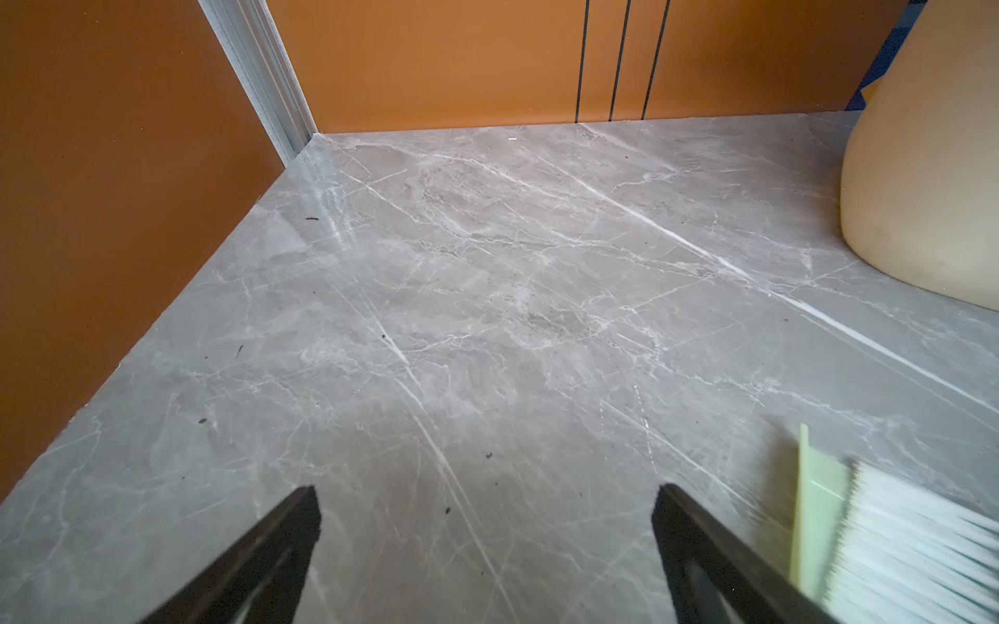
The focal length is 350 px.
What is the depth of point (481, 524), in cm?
14.8
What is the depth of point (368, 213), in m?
0.30
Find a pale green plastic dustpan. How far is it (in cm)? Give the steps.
Position in the image: (823, 475)
Edge pixels: (795, 511), (842, 515)
Span in pixels = √((842 − 795)² + (515 − 511)²) = 47 px
True span ≈ 1.8 cm
Depth = focal length × true span / span in pixels = 350 × 1.8 / 47 = 13.4 cm
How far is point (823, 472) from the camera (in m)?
0.15
